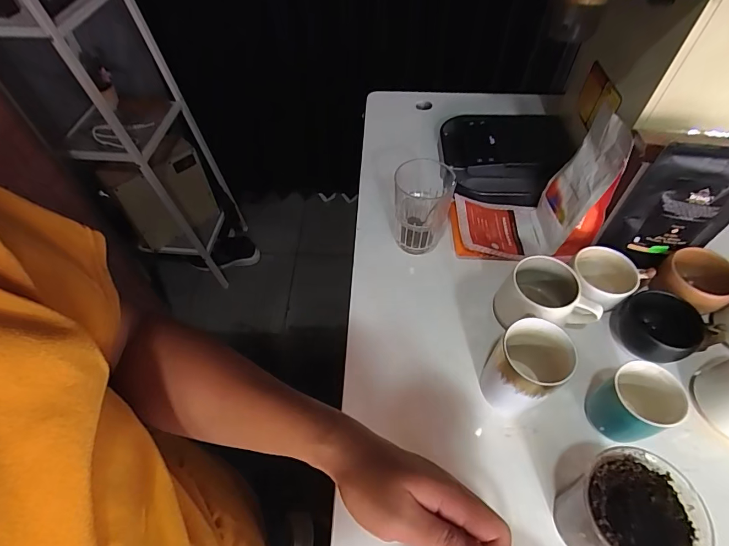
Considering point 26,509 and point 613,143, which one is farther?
point 613,143

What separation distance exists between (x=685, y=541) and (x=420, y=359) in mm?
281

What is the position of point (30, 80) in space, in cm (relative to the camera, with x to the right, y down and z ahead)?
(-85.2, -49.1, 102.0)

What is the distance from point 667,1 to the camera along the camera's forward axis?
0.424 m

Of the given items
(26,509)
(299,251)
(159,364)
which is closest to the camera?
(26,509)

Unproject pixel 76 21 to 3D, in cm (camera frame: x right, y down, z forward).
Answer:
(-81.5, -71.1, 113.3)

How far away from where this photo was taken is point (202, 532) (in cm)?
30.2

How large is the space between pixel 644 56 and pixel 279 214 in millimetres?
1621

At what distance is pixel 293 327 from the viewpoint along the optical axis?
162.7 cm

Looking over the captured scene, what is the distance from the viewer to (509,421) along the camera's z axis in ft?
1.481

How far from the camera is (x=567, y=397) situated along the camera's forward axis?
0.467 metres

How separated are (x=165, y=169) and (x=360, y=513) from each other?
1380mm

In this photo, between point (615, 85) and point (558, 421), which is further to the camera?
point (615, 85)

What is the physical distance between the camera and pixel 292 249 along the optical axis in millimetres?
1838

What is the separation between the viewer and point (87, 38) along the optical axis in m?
1.159

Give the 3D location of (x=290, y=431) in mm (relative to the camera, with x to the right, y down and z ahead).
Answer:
(-56, 120, 303)

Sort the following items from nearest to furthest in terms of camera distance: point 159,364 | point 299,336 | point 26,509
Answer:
point 26,509 < point 159,364 < point 299,336

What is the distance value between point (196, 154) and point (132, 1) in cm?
46.1

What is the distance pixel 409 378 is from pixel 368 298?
134mm

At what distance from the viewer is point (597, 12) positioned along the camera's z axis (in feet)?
1.636

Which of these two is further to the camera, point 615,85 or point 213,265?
point 213,265

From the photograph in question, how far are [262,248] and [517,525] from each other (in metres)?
1.612

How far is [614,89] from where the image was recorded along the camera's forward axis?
23.00 inches
